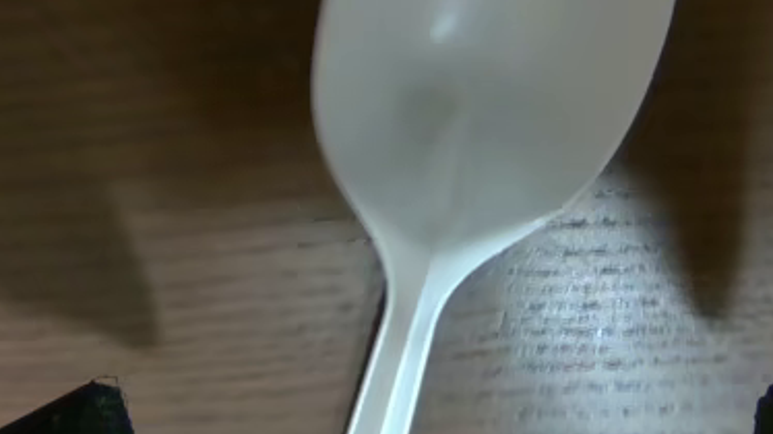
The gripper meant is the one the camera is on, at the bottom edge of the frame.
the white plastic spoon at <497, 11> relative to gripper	0.8 centimetres to the right, 5.7 centimetres up, 0.4 centimetres forward
